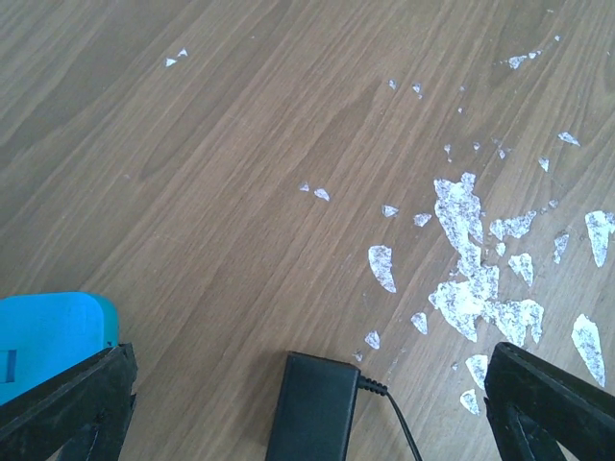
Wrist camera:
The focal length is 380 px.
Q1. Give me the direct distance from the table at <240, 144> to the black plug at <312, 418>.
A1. 14.9 cm.

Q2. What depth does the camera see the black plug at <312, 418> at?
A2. 16.5 cm.

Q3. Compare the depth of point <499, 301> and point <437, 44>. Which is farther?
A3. Point <437, 44>.

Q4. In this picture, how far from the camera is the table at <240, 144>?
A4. 21.8 cm.

